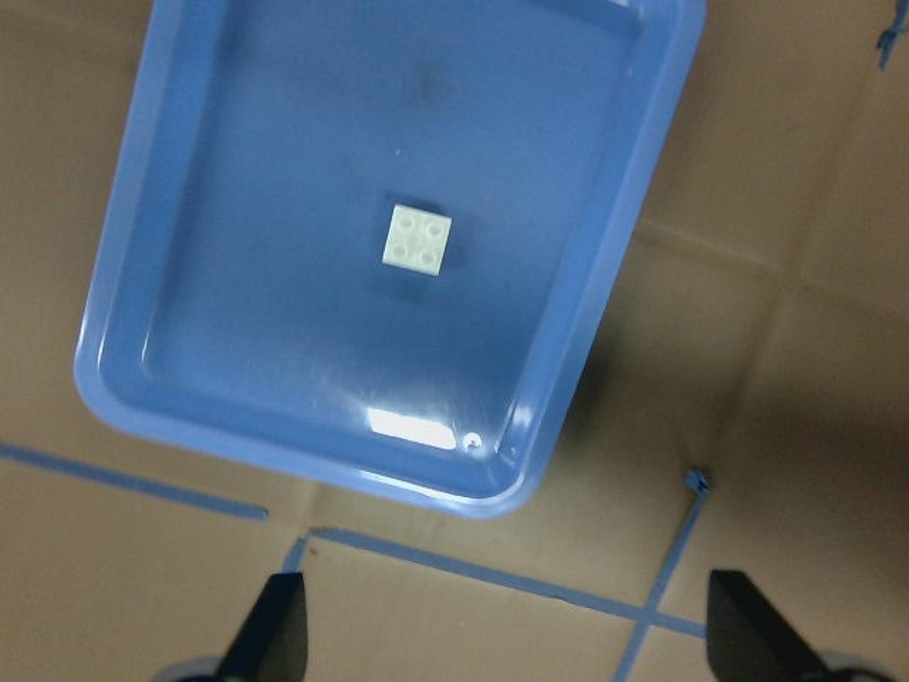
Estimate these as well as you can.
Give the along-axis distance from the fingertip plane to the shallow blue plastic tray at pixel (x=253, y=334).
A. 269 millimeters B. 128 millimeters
A.
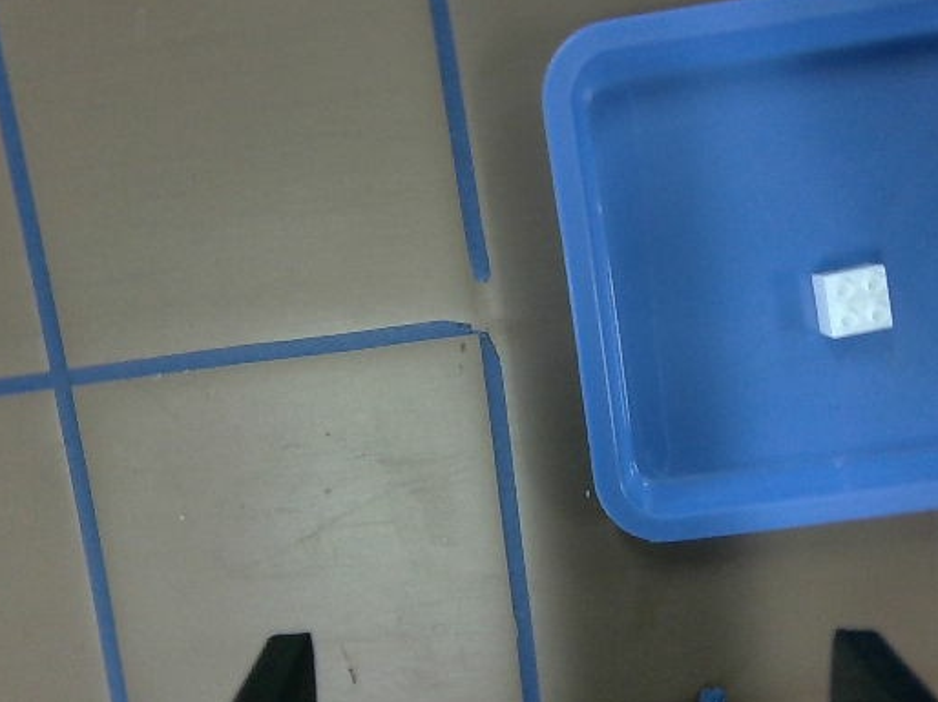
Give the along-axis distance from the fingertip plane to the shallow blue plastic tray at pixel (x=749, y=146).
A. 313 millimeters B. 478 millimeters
A.
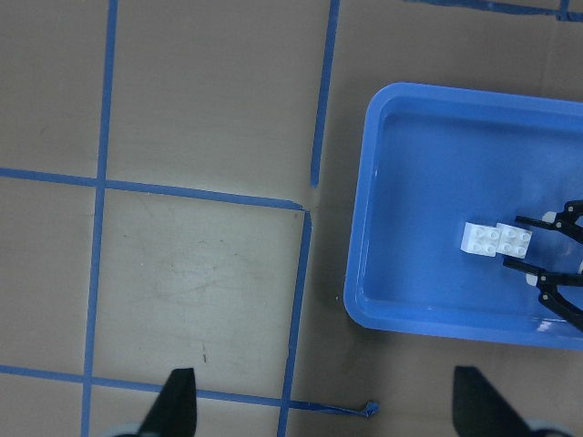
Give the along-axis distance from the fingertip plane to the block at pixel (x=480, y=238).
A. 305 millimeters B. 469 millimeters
A.
